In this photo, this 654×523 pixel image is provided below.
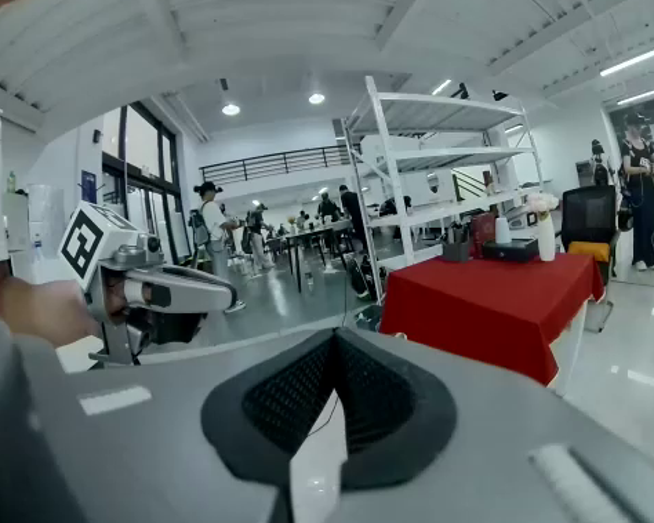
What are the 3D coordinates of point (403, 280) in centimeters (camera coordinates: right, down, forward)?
(38.6, 10.5, 103.0)

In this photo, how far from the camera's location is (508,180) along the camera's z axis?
191.7 cm

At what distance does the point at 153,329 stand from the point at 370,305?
1835 millimetres

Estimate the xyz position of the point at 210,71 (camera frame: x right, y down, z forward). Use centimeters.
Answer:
(-114.5, -173.2, 132.9)

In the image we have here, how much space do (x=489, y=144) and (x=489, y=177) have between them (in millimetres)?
3049

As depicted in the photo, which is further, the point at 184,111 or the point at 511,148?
the point at 184,111

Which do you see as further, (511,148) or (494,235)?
(511,148)

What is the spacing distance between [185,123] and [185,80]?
5.126 meters

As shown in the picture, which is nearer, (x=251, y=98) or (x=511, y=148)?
(x=511, y=148)

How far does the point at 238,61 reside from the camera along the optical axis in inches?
51.38

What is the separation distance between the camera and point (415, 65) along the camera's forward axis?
5.325ft

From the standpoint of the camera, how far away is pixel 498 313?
1.673 ft

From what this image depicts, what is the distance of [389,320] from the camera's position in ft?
4.044

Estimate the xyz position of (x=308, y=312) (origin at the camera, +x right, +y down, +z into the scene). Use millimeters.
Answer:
(-190, 523, 2143)

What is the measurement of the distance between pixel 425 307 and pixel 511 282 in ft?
1.199

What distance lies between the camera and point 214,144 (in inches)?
233.76

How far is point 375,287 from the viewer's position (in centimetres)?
189.1

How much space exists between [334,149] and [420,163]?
5285 mm

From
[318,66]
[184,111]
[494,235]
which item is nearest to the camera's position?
[494,235]

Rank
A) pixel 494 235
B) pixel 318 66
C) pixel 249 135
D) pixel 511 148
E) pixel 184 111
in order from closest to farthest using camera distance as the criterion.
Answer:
1. pixel 494 235
2. pixel 511 148
3. pixel 318 66
4. pixel 184 111
5. pixel 249 135

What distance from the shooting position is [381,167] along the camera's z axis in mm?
1363

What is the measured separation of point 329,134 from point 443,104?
571.2 centimetres

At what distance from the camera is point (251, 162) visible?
6102 millimetres
